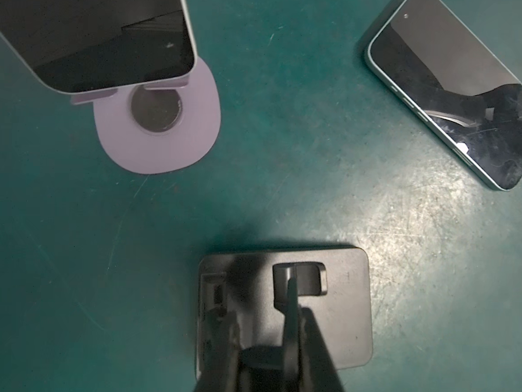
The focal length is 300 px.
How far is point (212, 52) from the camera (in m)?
0.215
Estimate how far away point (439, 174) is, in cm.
22.4
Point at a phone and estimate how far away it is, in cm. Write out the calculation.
Position in the image: (434, 64)
Edge pixels: (427, 124), (495, 57)
Apparent size = √((495 - 427)² + (124 - 57)²) = 95 px
Actual size ≈ 7.5 cm
Distance from the camera = focal length · actual size / apparent size = 300 · 7.5 / 95 = 23.7 cm
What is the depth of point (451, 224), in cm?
22.2
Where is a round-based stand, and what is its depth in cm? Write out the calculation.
Position in the image: (157, 127)
Edge pixels: (103, 146), (219, 101)
Apparent size = √((219 - 103)² + (146 - 101)²) = 124 px
Actual size ≈ 8.3 cm
Distance from the camera = focal length · actual size / apparent size = 300 · 8.3 / 124 = 20.1 cm
